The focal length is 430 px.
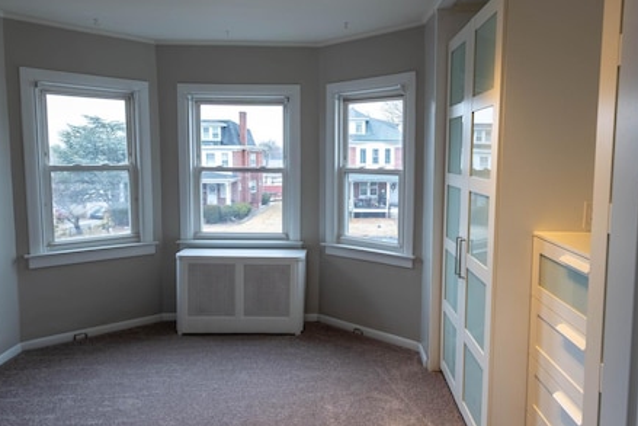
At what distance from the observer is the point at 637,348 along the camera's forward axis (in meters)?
0.78

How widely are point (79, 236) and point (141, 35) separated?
1745 millimetres

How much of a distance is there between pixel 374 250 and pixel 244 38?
2.10m

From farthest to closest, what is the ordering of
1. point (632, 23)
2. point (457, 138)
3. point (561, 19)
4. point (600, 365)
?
point (457, 138) > point (561, 19) > point (600, 365) > point (632, 23)

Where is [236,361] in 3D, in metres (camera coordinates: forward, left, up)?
(3.31, 0.59, -1.08)

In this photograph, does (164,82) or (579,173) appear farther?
(164,82)

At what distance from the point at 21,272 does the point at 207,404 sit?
6.17ft

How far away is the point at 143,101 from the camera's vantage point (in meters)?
3.80

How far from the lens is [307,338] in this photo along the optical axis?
3670mm

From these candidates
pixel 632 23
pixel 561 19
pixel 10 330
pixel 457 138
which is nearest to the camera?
pixel 632 23

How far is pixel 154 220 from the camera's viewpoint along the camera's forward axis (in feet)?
13.1

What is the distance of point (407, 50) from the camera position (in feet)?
10.6

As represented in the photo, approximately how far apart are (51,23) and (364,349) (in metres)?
3.45

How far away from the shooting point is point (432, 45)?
292 centimetres

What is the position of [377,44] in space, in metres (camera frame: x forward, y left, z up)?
(3.38, -0.47, 1.35)

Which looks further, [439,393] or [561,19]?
[439,393]

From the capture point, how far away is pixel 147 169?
12.7 feet

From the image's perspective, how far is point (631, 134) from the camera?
0.79 metres

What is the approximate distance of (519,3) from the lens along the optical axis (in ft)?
5.74

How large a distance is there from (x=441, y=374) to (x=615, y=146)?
248 centimetres

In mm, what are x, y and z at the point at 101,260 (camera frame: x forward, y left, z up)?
(3806, 1804, -390)

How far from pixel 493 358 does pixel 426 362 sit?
119cm
